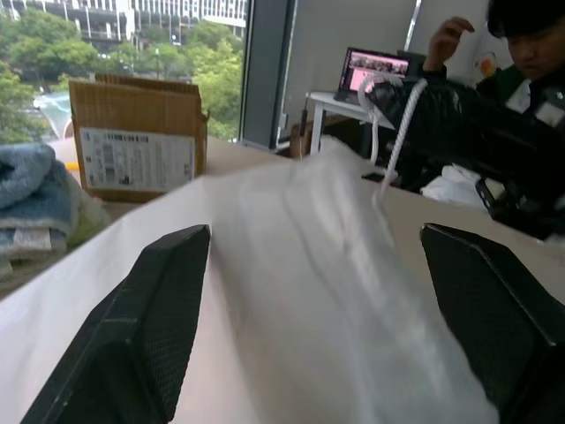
please estimate depth for the point at (72, 210)
That's 30.2 cm.
distance from camera to the point at (37, 255)?
That's 27.0 cm.
For my depth test, please say which of the point at (161, 186) and the point at (503, 308) is the farther object.
The point at (161, 186) is the more distant one.
If I'm looking through this camera, how far away is the point at (33, 230)?
Estimated at 26.6 cm.
what depth is the point at (200, 126) at
About 38.6 cm from the camera.
